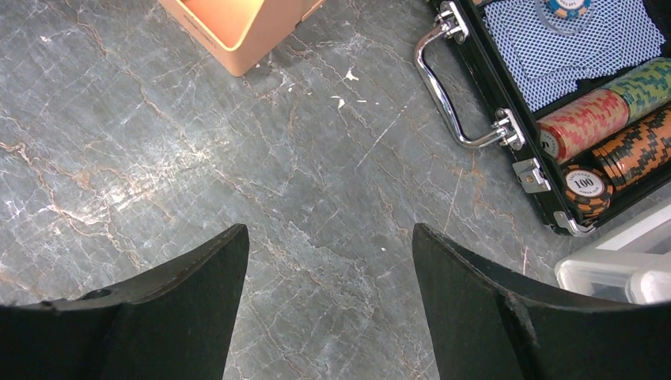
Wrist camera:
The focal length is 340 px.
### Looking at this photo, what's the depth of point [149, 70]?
257mm.

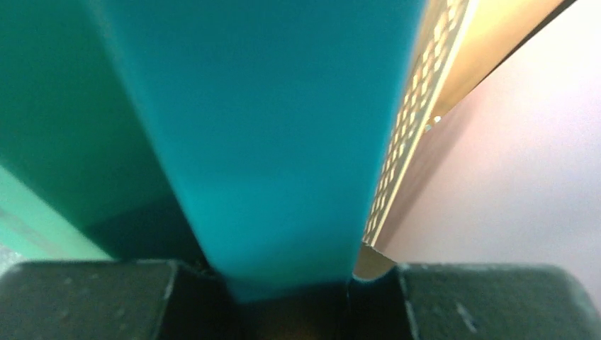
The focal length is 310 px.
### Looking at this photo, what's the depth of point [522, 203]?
151mm.

